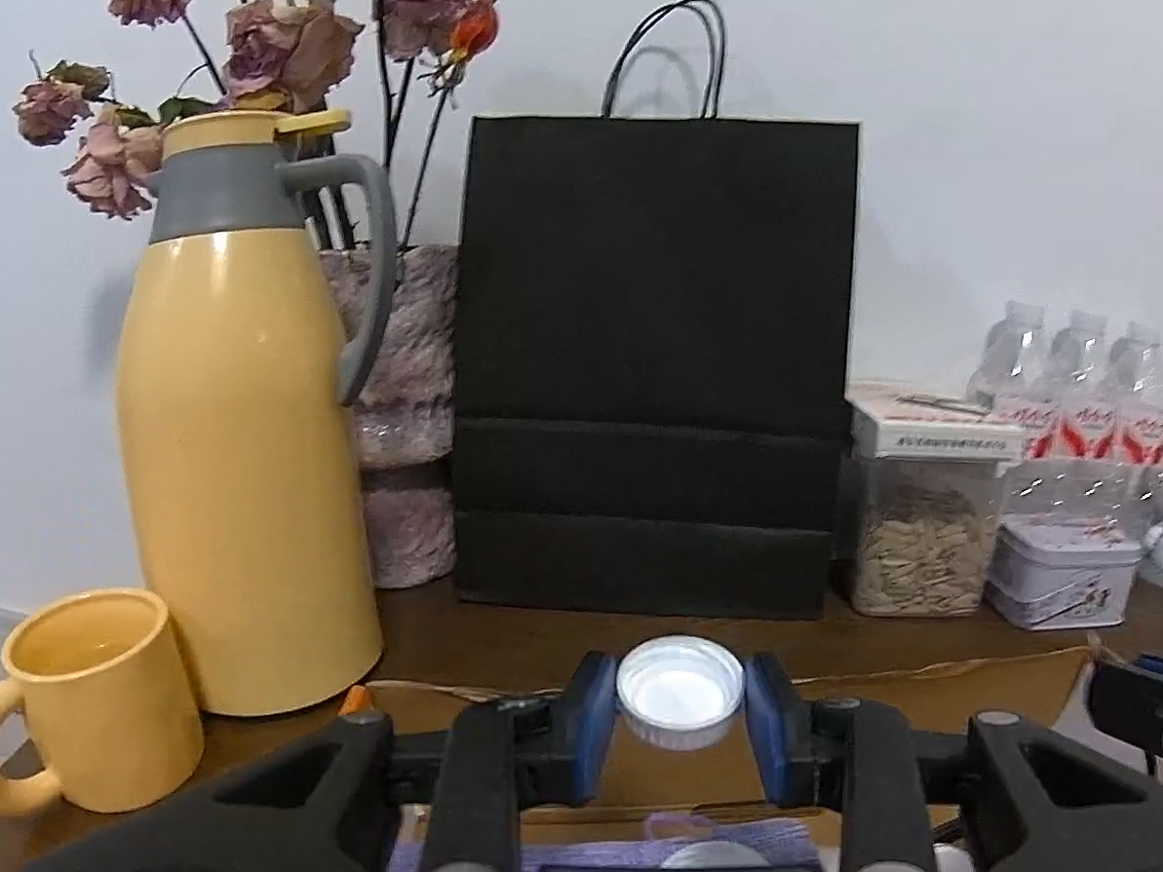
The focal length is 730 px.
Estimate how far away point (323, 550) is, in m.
0.346
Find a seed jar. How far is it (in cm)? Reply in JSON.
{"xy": [923, 516], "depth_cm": 46.5}
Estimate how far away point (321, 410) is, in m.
0.331
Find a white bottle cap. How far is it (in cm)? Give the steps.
Location: (679, 691)
Edge pixels: (679, 635), (679, 751)
Apparent size = 751 − 635 = 116 px
Physical size ≈ 2.3 cm
Depth = focal length × physical size / apparent size = 730 × 2.3 / 116 = 14.5 cm
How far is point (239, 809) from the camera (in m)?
0.063
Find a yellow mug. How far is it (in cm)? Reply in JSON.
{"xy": [85, 697], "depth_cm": 22.3}
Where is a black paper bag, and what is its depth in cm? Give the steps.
Location: (650, 370)
Edge pixels: (453, 355), (847, 372)
Apparent size = √((847 − 453)² + (372 − 355)²) = 394 px
Physical size ≈ 25.1 cm
Depth = focal length × physical size / apparent size = 730 × 25.1 / 394 = 46.5 cm
